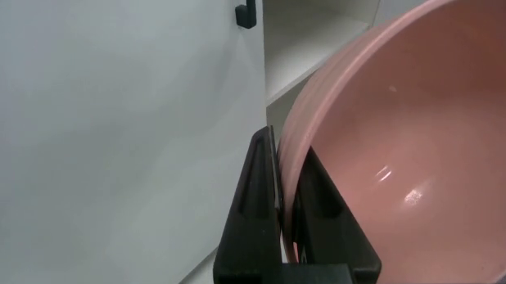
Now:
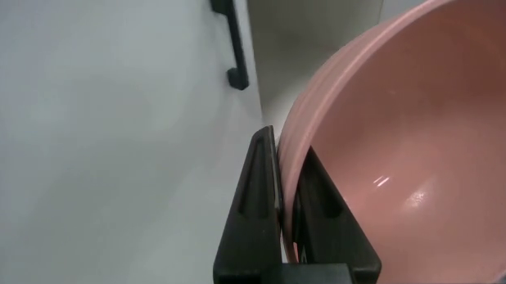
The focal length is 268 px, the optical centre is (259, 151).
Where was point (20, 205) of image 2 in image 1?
[17, 141]
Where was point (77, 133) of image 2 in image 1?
[76, 69]
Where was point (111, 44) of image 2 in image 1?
out of view
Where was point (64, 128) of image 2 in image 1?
[61, 61]
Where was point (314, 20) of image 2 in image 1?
out of view
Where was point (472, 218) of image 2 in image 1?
[494, 164]
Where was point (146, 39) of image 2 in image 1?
out of view
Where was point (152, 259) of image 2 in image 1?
[152, 214]
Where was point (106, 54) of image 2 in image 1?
out of view
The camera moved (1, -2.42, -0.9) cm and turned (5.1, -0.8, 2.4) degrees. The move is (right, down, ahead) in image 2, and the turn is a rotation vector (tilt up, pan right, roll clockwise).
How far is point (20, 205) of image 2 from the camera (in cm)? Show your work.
Match in image 1: (17, 141)
Lens distortion: small
Corrected for the turn = (17, 141) rotated by (-5.1, 0.8, -2.4) degrees = (23, 175)
Disparity in y = 175 − 205 = -30 px
Pixels from centre = 175 − 151 = 24 px
Depth = (focal length × move down − pixels from centre × move ahead) ÷ disparity = (268 × (-2.42) − 24 × (-0.9)) ÷ (-30) = (-648.56 − (-21.6)) ÷ (-30) = -626.96 ÷ (-30) = 20.9 cm
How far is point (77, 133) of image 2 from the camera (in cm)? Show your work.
Match in image 1: (76, 69)
Lens distortion: small
Corrected for the turn = (76, 69) rotated by (-5.1, 0.8, -2.4) degrees = (83, 102)
Disparity in y = 102 − 133 = -31 px
Pixels from centre = 102 − 151 = -49 px
Depth = (focal length × move down − pixels from centre × move ahead) ÷ disparity = (268 × (-2.42) − (-49) × (-0.9)) ÷ (-31) = (-648.56 − 44.1) ÷ (-31) = -692.66 ÷ (-31) = 22.3 cm
